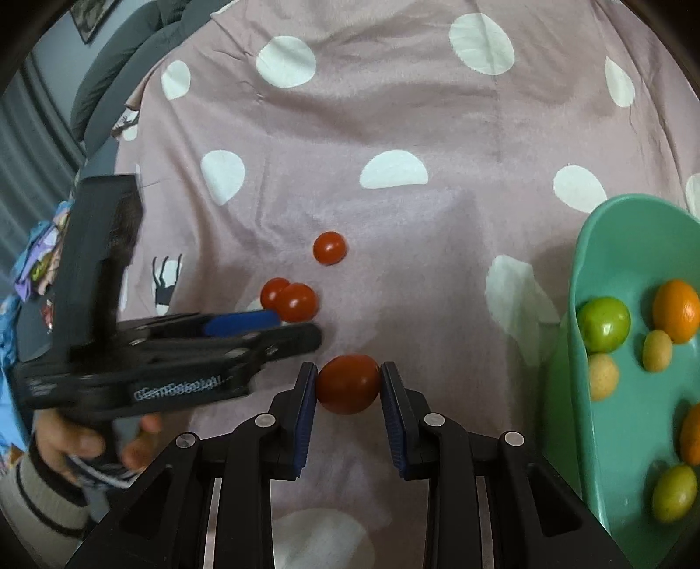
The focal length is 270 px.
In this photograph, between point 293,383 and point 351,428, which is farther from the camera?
point 293,383

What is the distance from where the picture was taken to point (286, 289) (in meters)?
0.200

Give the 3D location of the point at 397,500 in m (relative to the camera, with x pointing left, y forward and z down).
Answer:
(-0.024, 0.104, 0.099)

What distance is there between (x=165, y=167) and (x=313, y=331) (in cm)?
30.8

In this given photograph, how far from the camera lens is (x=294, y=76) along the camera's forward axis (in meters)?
0.203

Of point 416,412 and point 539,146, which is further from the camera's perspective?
point 539,146

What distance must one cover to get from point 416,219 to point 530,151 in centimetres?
16.3

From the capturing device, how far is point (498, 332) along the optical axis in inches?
4.47

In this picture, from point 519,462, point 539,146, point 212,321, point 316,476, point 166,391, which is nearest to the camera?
point 519,462

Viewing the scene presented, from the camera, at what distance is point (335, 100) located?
216 millimetres

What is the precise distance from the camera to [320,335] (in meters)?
0.164

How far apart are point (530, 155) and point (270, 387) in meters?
0.327

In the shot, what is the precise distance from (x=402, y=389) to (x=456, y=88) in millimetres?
267

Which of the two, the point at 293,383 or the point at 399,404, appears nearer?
the point at 399,404

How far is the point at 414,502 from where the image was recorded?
9.9cm

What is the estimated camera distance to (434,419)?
76 mm

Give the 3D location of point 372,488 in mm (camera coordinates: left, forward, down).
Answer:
(-13, 114, 98)

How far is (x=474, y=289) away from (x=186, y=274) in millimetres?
261

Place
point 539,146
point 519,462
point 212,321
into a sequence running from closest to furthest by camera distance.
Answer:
point 519,462, point 212,321, point 539,146

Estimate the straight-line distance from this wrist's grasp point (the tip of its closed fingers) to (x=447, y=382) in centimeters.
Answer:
5.1

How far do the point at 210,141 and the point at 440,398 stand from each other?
1.141 feet

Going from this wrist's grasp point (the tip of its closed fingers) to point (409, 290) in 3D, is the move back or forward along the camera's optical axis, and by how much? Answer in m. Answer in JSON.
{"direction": "forward", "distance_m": 0.053}

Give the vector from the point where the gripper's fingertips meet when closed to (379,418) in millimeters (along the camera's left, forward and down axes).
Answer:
(-16, 11, 30)

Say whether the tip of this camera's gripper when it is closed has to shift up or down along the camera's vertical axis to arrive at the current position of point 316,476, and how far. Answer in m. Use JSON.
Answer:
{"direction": "down", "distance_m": 0.065}

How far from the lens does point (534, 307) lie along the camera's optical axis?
130 millimetres

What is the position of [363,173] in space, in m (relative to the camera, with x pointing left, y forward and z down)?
(-0.015, 0.254, -0.129)

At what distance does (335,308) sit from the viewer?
7.96 inches
